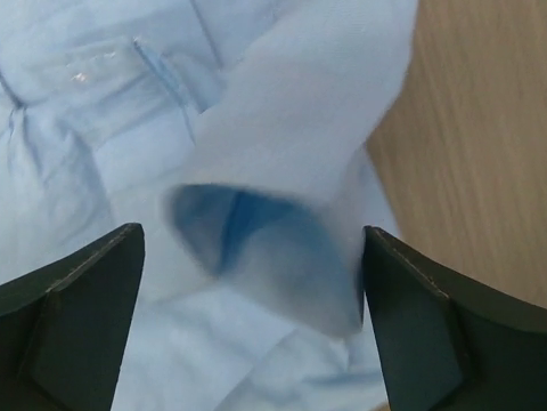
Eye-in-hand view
Prompt: Between the spot at pixel (83, 166) and the spot at pixel (88, 248), how far is it? In metres, please. Answer in JSON.
Response: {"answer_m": 0.147}

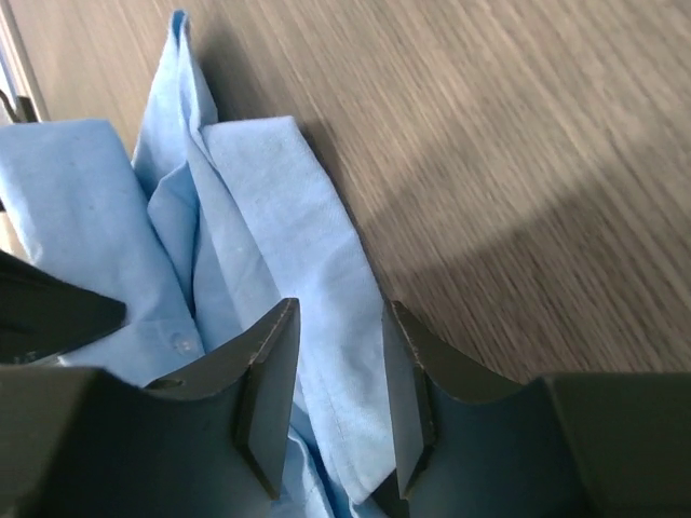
Prompt: Between the spot at pixel (600, 266) and the spot at pixel (642, 85), how far is it? In metres, please. Answer in JSON.
Response: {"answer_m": 0.041}

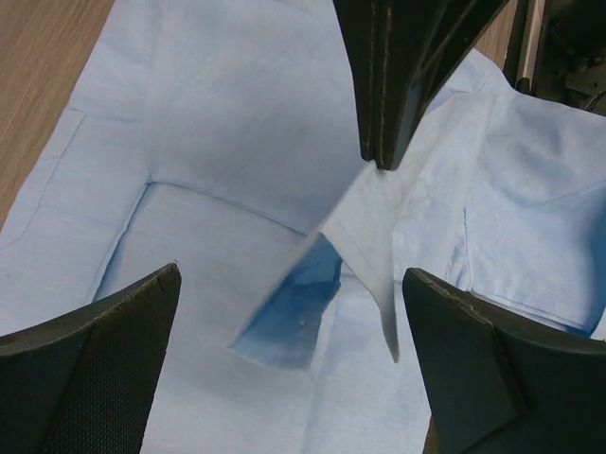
Prompt: Between the spot at pixel (345, 25) and the spot at pixel (45, 249), how far is it? In metres, please. Answer in JSON.
Response: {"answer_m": 0.277}

